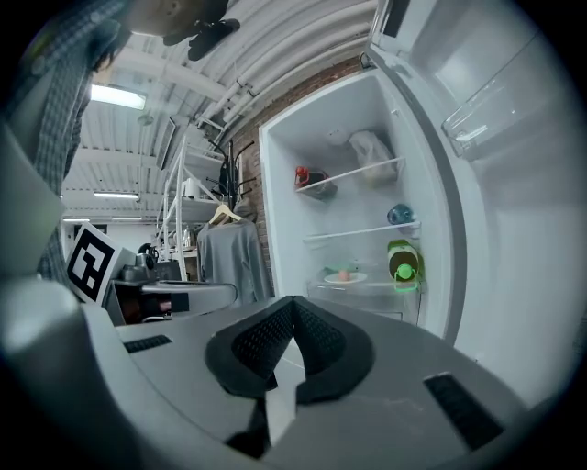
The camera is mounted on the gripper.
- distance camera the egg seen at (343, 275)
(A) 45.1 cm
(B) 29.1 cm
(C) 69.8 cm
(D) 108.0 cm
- (A)
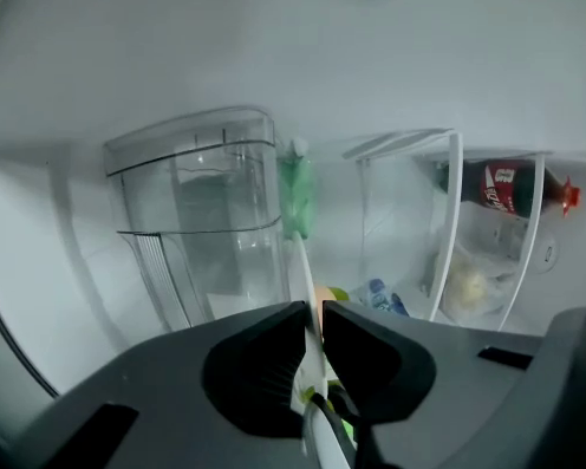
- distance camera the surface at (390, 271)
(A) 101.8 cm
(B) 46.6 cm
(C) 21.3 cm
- (B)
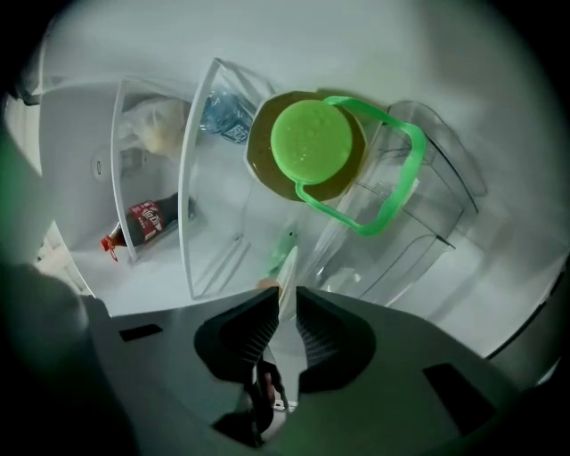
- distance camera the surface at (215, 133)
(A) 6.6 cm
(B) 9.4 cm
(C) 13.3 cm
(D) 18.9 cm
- (D)
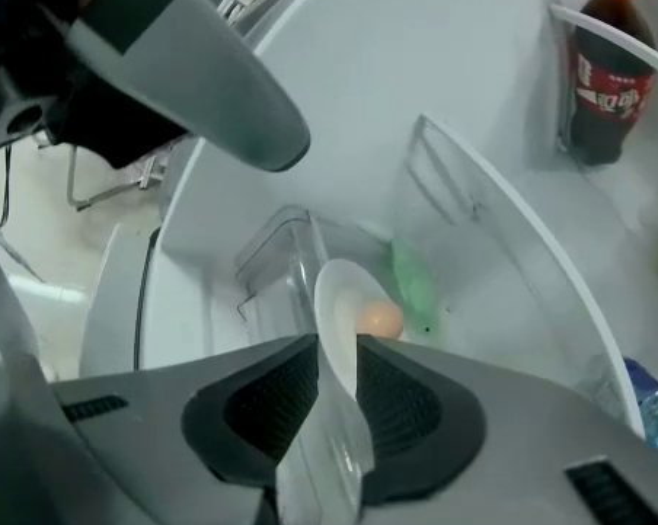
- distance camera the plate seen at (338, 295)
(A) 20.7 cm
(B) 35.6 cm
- (A)
